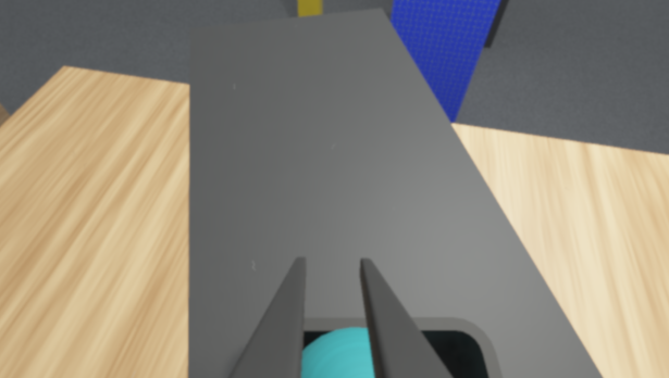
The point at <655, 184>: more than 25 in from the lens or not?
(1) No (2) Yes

1

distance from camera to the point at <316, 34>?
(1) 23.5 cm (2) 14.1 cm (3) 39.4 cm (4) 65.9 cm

3

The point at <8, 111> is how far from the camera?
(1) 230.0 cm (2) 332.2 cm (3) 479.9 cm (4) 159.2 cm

4

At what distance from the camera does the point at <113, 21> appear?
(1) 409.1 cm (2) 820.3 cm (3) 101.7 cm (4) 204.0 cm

4

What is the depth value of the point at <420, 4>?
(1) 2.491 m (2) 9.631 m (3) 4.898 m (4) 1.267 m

4

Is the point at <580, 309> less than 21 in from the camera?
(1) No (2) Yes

2

